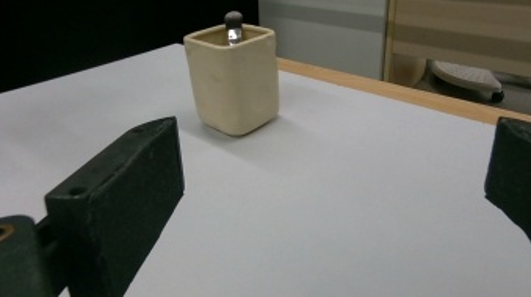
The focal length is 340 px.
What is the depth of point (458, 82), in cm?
182.7
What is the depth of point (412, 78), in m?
1.931
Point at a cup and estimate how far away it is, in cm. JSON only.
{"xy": [232, 78], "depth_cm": 34.1}
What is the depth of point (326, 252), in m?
0.241
